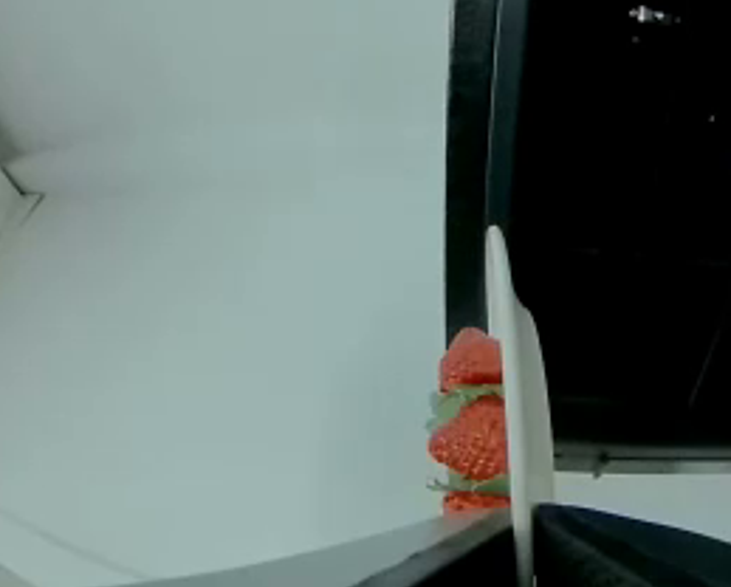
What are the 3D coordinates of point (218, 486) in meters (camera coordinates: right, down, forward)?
(-0.274, 0.330, 0.755)

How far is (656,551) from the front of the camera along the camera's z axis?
5.8 centimetres

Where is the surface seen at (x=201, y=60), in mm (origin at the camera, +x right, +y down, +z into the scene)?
(-394, -505, 941)

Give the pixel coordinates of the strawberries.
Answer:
(469, 416)

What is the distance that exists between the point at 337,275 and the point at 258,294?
6.87 inches

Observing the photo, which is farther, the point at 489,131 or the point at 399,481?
the point at 399,481

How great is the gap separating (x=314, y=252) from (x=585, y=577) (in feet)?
3.077

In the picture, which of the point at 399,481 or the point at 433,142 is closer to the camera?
the point at 399,481

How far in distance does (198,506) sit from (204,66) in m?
0.884

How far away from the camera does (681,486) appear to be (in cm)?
52.4

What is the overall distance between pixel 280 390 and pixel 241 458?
139 millimetres

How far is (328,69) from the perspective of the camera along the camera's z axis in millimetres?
867

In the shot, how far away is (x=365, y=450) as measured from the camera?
0.725 m

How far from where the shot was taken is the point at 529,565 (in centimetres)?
9.1

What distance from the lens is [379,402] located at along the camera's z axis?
76.5cm

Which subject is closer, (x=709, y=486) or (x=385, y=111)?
(x=709, y=486)

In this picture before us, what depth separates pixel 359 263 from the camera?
3.072 feet

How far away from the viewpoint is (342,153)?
39.70 inches
